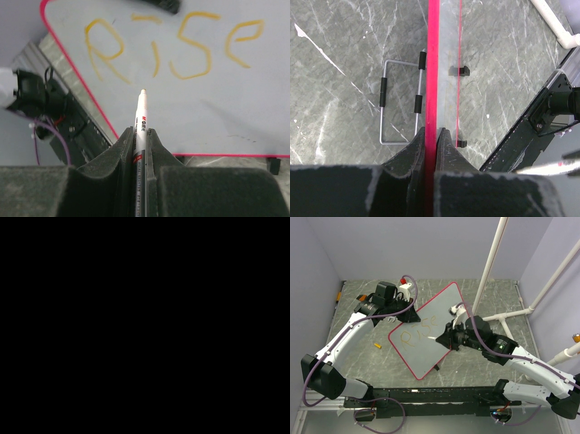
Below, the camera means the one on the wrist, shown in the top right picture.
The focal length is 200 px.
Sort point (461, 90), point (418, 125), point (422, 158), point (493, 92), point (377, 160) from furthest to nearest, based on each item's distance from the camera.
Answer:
point (493, 92) → point (461, 90) → point (418, 125) → point (377, 160) → point (422, 158)

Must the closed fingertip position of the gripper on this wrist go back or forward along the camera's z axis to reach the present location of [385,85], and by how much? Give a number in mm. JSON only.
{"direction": "forward", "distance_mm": 203}

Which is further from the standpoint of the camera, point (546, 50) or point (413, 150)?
point (546, 50)

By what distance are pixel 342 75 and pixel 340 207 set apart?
1.095 ft

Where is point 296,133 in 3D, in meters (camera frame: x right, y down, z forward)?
(-0.211, 0.039, 0.304)

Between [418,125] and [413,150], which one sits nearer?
[413,150]

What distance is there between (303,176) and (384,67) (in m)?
0.337

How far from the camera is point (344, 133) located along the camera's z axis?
330 millimetres

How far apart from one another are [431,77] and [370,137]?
0.274m

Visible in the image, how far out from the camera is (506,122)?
47.8 centimetres

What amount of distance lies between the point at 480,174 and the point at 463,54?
417 mm

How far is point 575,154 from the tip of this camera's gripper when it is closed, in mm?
134

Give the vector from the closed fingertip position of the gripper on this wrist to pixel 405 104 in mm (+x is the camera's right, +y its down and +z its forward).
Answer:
(-55, -25, 224)

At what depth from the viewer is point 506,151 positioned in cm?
47.4

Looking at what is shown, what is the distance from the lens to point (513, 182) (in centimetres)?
3.5

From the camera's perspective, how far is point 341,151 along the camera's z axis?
328 millimetres

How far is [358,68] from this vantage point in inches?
13.38

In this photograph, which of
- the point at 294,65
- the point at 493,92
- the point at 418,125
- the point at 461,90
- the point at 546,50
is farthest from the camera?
the point at 546,50

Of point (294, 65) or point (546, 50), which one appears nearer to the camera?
point (294, 65)

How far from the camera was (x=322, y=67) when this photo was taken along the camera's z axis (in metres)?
0.318

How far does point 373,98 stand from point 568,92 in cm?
46.7

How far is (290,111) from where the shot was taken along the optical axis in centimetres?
30.1

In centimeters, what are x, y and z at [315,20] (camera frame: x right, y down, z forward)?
(-18.9, -14.0, 31.5)

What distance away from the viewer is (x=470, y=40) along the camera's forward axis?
1.426 feet

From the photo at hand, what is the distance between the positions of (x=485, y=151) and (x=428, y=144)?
1.239 ft

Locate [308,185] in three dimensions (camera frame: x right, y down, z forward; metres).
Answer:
(-0.023, 0.014, 0.036)

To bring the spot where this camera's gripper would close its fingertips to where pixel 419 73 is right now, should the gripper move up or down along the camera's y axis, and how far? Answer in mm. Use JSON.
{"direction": "up", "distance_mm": 86}
